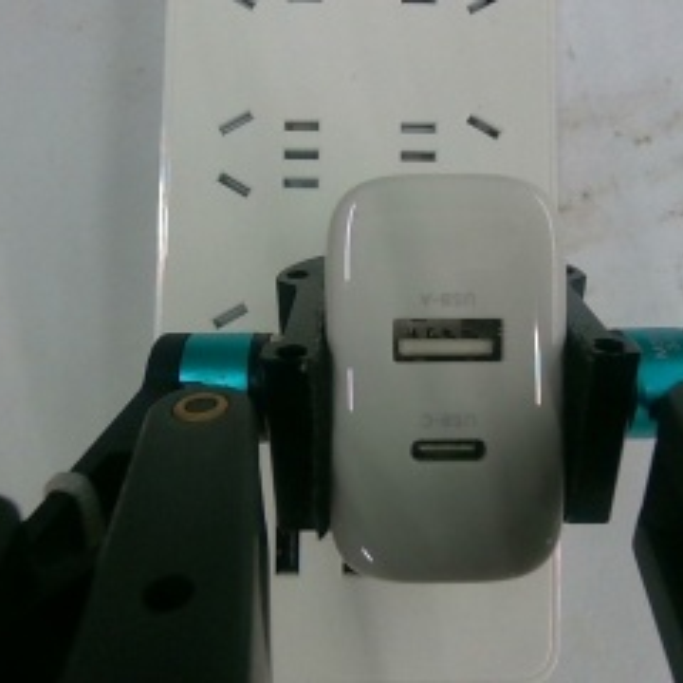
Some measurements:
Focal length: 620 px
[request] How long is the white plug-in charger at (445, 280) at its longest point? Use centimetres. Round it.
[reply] close to 6 centimetres
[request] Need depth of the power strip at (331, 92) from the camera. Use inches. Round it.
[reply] Its depth is about 5 inches.
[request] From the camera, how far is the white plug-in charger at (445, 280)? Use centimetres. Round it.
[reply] Looks like 9 centimetres.
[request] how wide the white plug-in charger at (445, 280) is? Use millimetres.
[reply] Something like 33 millimetres.
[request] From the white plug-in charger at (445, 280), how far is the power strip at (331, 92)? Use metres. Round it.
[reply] About 0.07 metres apart.
